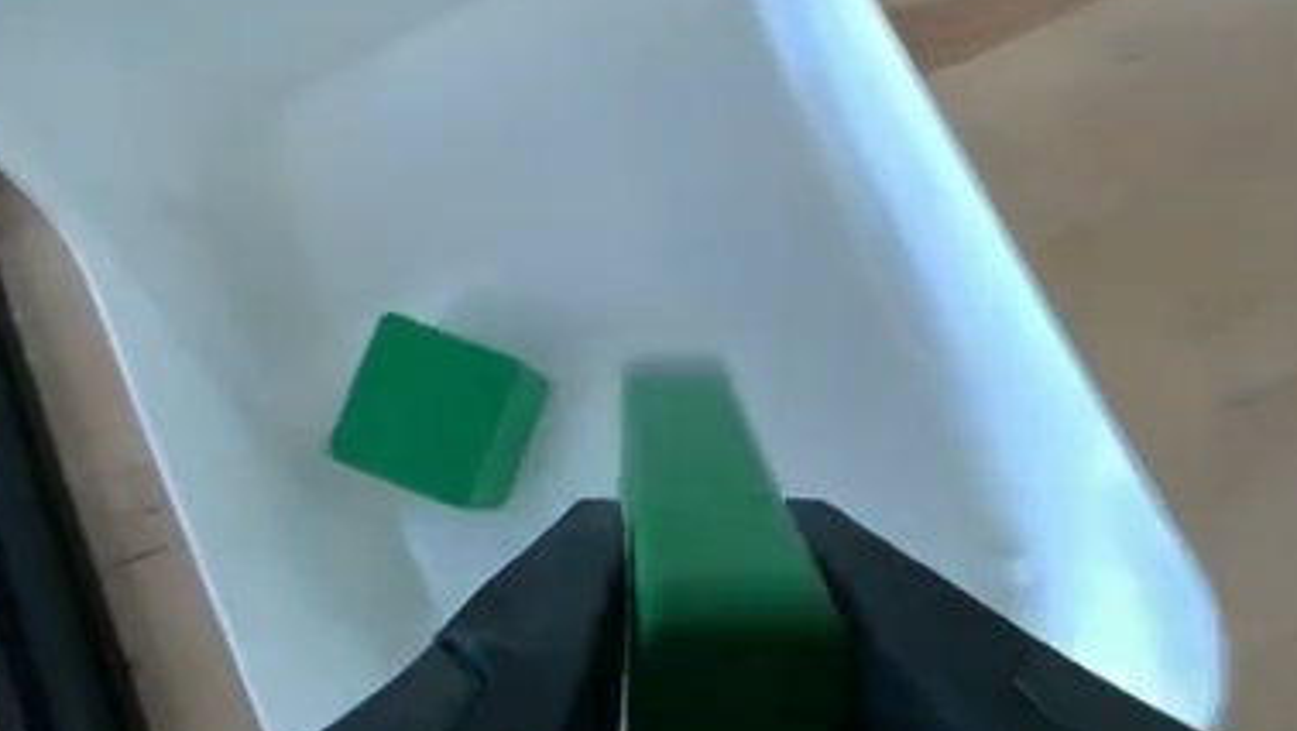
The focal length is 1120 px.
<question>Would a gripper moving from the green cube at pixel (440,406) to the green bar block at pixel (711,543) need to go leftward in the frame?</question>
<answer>no</answer>
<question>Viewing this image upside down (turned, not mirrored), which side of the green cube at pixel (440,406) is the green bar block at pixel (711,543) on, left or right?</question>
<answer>left</answer>
